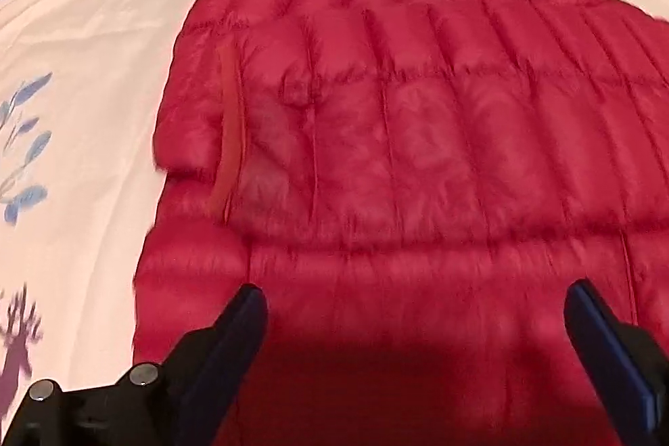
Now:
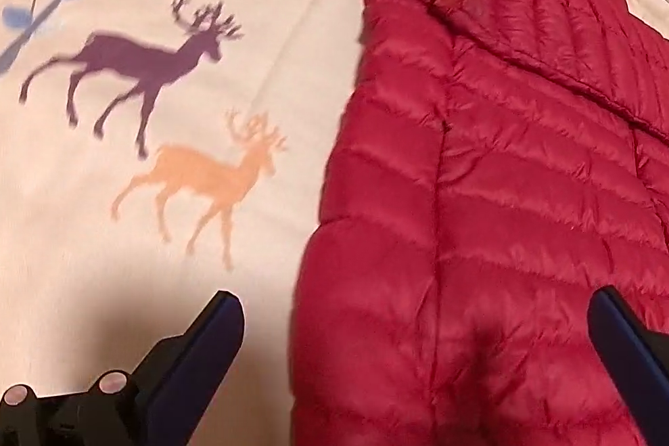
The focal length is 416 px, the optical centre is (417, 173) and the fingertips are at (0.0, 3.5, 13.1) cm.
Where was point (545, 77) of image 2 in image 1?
[425, 245]
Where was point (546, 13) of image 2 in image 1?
[407, 117]
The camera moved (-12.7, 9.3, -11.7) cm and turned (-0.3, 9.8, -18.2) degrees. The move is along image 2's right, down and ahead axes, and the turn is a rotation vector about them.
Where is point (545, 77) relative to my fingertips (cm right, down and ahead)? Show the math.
In image 1: (425, 245)
Lens distortion: small
With the camera's turn undone = (425, 245) rotated by (0.3, -9.8, 18.2) degrees = (332, 231)
Parallax in x = 332 - 545 = -213 px
Pixels from centre = 332 - 417 = -85 px
Depth = (focal length * move right - pixels from centre * move ahead) / parallax = (416 * (-12.7) - (-85) * (-11.7)) / (-213) = (-5283.2 - 994.5) / (-213) = -6277.7 / (-213) = 29.5 cm
Right of the camera: about 9.5 cm
Down from the camera: about -7.2 cm
From the fingertips = (right, down, depth) - fingertips = (9.5, -7.2, 29.5) - (0.0, 3.5, 13.1) = (9.5, -10.7, 16.4) cm
Between the fingers? no
